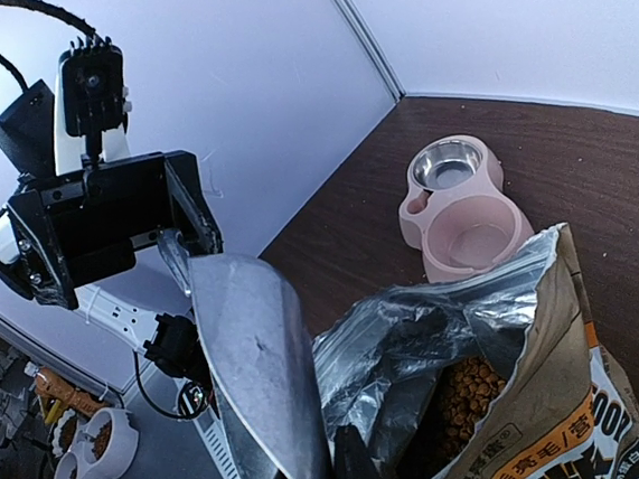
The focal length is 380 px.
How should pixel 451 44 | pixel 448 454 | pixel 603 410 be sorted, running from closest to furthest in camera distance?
pixel 603 410
pixel 448 454
pixel 451 44

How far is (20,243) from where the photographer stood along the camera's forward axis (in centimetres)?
16.5

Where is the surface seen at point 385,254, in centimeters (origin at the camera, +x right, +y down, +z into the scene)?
(10.4, 2.4, 59.3)

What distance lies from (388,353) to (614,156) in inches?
19.70

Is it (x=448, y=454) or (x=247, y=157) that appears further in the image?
(x=247, y=157)

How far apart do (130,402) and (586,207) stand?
919 millimetres

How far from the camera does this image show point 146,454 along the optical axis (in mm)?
581

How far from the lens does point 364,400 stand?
0.699ft

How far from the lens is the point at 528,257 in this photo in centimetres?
15.6

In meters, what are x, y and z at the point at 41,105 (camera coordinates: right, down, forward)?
(-0.199, -0.095, 0.210)

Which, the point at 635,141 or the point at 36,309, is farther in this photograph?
the point at 36,309

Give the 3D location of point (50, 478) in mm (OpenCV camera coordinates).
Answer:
(-2102, 1872, 2039)

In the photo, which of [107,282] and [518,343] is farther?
[107,282]

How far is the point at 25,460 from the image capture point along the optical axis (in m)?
2.397

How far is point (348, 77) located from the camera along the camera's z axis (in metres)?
0.858

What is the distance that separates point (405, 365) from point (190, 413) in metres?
0.521

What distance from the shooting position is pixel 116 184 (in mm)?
202

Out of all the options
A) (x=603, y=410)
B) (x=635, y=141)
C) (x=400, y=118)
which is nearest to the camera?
(x=603, y=410)

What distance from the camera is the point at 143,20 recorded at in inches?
22.68

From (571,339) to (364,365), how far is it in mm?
115

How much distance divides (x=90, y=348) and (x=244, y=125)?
22.70 inches

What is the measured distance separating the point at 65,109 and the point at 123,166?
0.050 m

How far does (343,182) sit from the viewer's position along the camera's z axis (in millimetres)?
790
